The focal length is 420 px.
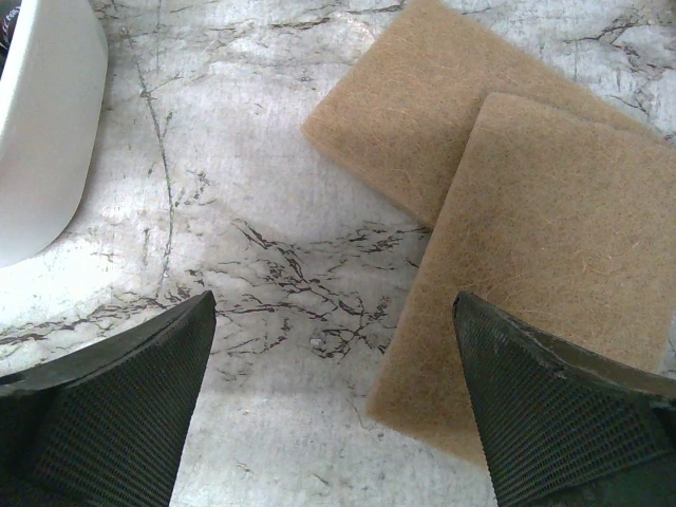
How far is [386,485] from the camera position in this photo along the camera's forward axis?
162mm

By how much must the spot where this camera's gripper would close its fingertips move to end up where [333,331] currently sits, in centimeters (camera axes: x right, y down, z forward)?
(0.3, 1.4, 2.8)

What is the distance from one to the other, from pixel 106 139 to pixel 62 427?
17.2 centimetres

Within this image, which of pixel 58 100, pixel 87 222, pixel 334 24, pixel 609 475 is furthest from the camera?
pixel 334 24

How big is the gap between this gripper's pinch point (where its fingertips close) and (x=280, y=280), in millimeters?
40

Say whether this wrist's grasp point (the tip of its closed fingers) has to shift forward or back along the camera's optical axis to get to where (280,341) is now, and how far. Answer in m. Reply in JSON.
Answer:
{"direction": "forward", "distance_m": 0.027}

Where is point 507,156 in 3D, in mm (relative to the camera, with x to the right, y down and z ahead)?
(70, -42, 173)

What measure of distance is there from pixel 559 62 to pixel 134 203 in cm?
21.9

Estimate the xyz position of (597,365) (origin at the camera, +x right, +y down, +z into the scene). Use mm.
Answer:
(52, 22, 84)

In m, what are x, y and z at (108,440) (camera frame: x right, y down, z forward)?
(-0.045, 0.036, 0.080)

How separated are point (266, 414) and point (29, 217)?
0.12m

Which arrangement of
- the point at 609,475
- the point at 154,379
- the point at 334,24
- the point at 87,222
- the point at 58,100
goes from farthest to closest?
the point at 334,24, the point at 87,222, the point at 58,100, the point at 154,379, the point at 609,475

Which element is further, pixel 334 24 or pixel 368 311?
pixel 334 24

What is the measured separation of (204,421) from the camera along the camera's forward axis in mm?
169

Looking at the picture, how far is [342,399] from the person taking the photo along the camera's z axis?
0.557ft

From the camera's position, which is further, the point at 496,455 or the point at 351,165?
the point at 351,165

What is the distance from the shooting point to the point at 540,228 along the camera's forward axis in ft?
0.55

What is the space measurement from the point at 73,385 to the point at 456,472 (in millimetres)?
145

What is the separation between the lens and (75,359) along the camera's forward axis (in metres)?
0.09

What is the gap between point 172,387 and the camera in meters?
0.11

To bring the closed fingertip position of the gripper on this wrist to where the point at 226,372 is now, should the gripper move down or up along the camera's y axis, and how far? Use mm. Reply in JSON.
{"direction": "down", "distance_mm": 31}

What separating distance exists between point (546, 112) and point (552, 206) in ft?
0.14

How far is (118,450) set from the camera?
84 millimetres

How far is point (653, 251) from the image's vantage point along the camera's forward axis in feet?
0.54

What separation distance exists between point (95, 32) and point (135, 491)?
192 millimetres

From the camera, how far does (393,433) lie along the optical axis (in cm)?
16.6

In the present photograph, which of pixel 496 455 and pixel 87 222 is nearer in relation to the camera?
pixel 496 455
